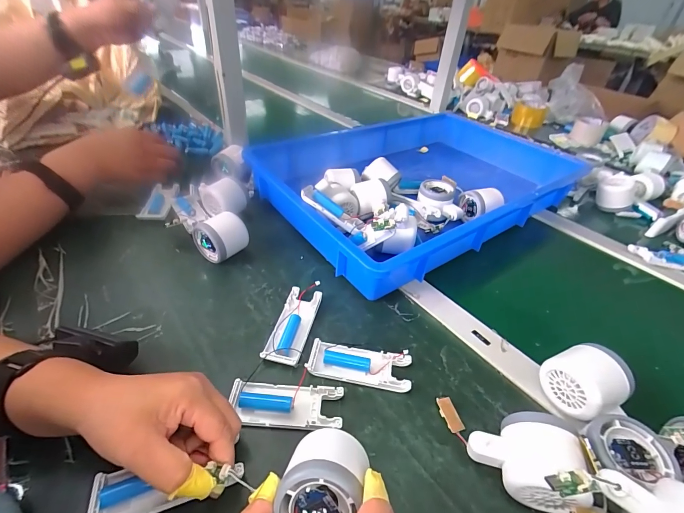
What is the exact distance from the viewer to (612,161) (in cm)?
84.4

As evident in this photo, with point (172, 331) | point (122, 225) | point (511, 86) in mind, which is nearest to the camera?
point (172, 331)

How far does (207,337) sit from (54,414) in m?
0.152

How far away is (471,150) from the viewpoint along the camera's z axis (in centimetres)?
76.5

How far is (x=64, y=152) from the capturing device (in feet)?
1.680

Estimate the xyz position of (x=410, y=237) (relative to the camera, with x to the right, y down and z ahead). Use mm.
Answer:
(94, -26, 450)

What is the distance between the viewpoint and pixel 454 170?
0.771m

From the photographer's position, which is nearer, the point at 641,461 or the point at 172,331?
the point at 641,461

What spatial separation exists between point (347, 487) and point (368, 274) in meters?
0.209

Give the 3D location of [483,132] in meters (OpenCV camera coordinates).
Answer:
(0.328, -0.288, 0.765)

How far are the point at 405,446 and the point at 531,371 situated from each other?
0.543 ft

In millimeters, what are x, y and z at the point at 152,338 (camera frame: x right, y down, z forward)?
(-208, 90, 363)

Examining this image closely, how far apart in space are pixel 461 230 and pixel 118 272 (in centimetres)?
45.6

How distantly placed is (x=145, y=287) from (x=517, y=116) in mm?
1129

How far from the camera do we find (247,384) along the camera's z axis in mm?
326

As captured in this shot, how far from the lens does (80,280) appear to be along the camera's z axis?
0.422m

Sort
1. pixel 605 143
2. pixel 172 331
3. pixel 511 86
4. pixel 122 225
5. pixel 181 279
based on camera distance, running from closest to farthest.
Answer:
pixel 172 331 < pixel 181 279 < pixel 122 225 < pixel 605 143 < pixel 511 86

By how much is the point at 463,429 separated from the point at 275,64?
1.908 m

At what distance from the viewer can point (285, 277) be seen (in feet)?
1.461

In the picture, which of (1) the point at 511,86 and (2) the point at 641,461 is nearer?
(2) the point at 641,461

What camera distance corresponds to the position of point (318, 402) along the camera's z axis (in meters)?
0.320

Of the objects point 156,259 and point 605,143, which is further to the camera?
point 605,143

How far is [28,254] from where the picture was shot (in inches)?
18.32
